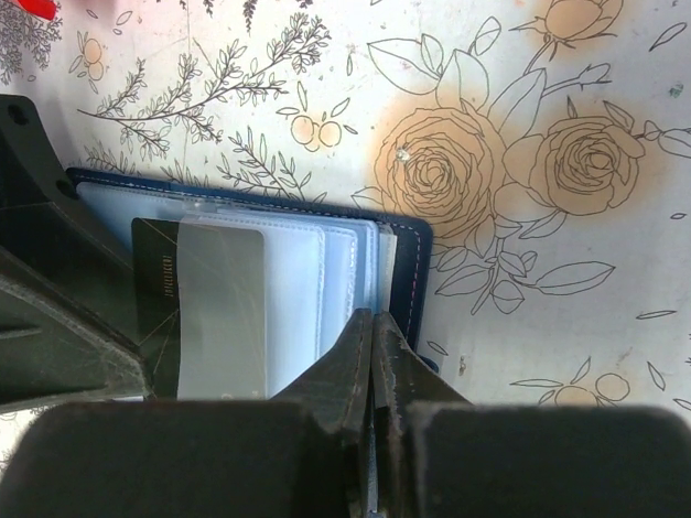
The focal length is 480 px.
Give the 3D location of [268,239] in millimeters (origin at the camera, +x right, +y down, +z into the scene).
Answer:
(-25, -6, 155)

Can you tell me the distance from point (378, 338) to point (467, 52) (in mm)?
83

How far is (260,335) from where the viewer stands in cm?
16.3

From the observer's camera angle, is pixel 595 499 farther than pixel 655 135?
No

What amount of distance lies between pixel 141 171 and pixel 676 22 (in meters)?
0.18

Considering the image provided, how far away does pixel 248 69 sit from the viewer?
6.54 inches

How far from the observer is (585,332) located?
12.8 centimetres

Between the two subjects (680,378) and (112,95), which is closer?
(680,378)

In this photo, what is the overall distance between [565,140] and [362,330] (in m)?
0.07

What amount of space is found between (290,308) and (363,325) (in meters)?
0.04

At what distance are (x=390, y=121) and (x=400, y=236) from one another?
0.115 ft

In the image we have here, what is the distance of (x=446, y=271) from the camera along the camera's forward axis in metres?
0.14

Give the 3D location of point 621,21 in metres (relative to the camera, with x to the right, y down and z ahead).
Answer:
(0.069, -0.059, 0.114)

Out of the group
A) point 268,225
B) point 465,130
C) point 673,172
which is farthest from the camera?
point 268,225

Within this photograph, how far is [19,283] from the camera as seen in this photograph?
0.14 metres

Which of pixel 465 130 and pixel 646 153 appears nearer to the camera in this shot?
pixel 646 153

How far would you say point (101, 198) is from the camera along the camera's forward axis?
0.627 ft

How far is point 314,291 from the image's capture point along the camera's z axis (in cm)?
15.3

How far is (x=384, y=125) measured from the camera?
0.15 meters

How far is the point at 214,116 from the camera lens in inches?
6.91

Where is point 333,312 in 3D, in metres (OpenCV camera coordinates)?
(-0.004, 0.017, 0.152)

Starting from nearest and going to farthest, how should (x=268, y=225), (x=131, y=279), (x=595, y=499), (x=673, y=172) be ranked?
1. (x=595, y=499)
2. (x=673, y=172)
3. (x=268, y=225)
4. (x=131, y=279)

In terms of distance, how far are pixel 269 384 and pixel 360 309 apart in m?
0.04
